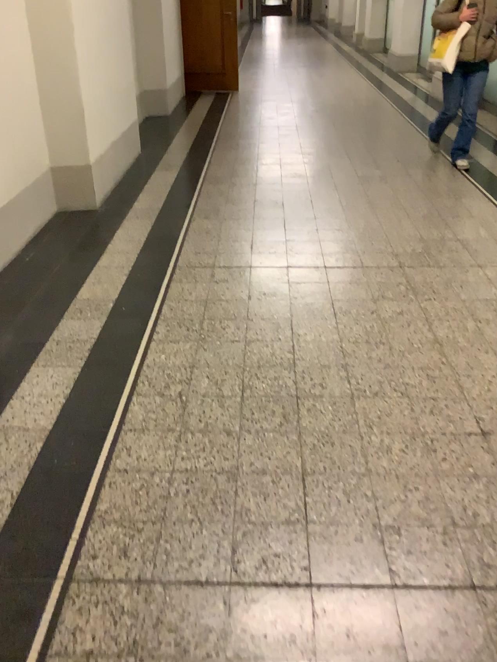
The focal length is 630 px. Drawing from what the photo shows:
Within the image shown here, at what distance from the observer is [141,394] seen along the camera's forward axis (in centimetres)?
232

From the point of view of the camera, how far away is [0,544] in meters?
1.69

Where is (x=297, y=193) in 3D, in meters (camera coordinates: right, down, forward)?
(0.35, -0.98, 4.46)

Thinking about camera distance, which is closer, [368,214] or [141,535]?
[141,535]

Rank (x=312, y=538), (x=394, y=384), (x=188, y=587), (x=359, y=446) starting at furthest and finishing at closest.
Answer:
1. (x=394, y=384)
2. (x=359, y=446)
3. (x=312, y=538)
4. (x=188, y=587)

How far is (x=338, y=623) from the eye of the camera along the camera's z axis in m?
1.48

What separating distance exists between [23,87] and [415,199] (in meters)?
2.63

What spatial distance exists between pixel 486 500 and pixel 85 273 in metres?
2.24

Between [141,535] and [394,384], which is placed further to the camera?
[394,384]

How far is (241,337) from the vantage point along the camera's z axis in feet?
8.73

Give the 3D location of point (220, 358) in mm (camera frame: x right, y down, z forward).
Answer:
(-110, 110, 2514)

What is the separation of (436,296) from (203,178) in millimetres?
2341

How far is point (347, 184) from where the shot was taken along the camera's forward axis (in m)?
4.64

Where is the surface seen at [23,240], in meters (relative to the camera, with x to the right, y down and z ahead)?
(-1.31, -0.53, 3.62)

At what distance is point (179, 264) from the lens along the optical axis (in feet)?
11.0

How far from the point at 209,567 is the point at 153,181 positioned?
3.60 meters

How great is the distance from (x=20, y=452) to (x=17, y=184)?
197 centimetres

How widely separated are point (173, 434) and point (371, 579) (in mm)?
800

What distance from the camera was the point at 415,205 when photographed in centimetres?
425

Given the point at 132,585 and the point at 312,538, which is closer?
the point at 132,585

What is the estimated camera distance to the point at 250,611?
59.6 inches

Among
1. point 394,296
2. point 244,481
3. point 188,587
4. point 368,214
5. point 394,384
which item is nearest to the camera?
point 188,587

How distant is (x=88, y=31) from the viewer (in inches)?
160
